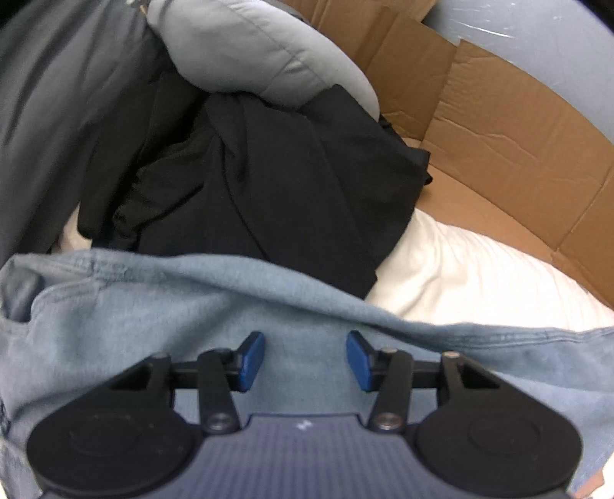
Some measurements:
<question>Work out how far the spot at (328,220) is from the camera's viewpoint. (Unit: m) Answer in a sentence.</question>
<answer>Relative to the camera, the spot at (328,220) sits at a depth of 0.165m.</answer>
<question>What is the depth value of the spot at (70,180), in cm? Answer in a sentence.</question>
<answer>Seen from the camera, the spot at (70,180) lies at a depth of 15.3cm.</answer>
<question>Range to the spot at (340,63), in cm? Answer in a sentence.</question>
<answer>Looking through the camera, the spot at (340,63) is about 16.1cm away.</answer>
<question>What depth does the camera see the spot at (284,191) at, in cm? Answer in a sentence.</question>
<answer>The depth of the spot at (284,191) is 15.9cm.</answer>
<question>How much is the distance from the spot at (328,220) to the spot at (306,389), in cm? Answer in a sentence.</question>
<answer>The distance separating the spot at (328,220) and the spot at (306,389) is roughly 9.5cm.</answer>
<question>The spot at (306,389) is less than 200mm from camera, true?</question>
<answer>yep</answer>
